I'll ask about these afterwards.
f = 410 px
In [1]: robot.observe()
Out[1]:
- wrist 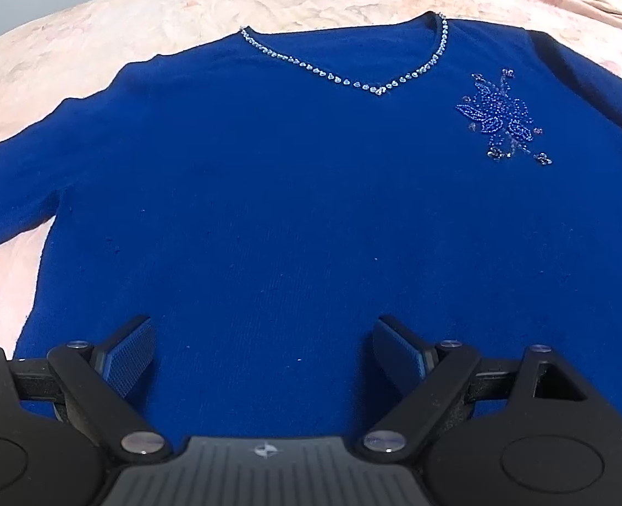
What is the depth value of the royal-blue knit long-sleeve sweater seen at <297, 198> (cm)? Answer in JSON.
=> {"value_cm": 22.0}
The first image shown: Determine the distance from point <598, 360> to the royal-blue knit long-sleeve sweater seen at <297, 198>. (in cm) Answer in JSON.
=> {"value_cm": 17.7}
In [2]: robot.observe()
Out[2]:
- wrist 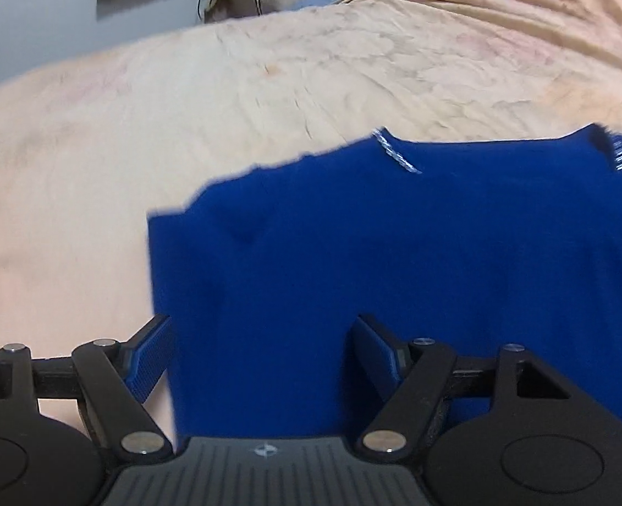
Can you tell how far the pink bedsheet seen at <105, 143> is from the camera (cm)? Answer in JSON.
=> {"value_cm": 29.7}
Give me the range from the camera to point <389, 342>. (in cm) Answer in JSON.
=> {"value_cm": 11.6}
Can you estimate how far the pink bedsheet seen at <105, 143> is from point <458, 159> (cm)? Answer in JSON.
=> {"value_cm": 27.0}
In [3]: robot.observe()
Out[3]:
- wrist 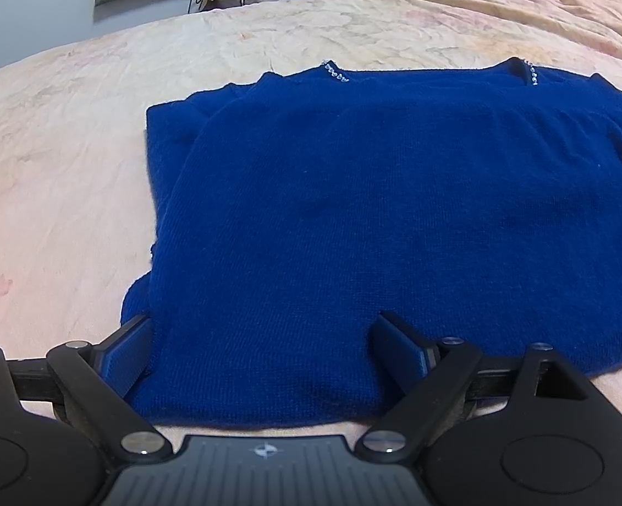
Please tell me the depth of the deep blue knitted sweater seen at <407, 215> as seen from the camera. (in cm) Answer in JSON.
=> {"value_cm": 18.8}
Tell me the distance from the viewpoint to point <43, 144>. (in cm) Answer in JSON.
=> {"value_cm": 27.7}
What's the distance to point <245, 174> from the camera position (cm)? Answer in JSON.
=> {"value_cm": 20.0}
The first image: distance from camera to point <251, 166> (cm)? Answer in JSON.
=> {"value_cm": 23.7}
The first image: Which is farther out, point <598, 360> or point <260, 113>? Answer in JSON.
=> {"value": "point <260, 113>"}
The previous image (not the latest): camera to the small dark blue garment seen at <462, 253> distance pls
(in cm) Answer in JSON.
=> {"value_cm": 19.0}
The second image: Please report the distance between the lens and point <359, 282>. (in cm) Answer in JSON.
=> {"value_cm": 18.1}
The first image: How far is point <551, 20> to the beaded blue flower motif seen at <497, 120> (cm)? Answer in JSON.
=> {"value_cm": 25.3}
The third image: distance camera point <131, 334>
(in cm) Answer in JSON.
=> {"value_cm": 11.3}
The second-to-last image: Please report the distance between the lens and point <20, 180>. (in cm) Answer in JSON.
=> {"value_cm": 27.2}
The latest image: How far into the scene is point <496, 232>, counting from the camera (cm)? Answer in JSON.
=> {"value_cm": 18.1}
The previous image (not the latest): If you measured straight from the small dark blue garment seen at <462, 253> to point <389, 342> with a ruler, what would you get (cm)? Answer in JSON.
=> {"value_cm": 9.3}
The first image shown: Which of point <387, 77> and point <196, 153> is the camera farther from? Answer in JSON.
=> {"value": "point <387, 77>"}
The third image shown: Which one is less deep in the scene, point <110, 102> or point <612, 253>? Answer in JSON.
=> {"value": "point <612, 253>"}
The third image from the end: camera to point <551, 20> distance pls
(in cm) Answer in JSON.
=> {"value_cm": 36.0}
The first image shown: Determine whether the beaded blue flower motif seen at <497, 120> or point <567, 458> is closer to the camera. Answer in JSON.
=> {"value": "point <567, 458>"}
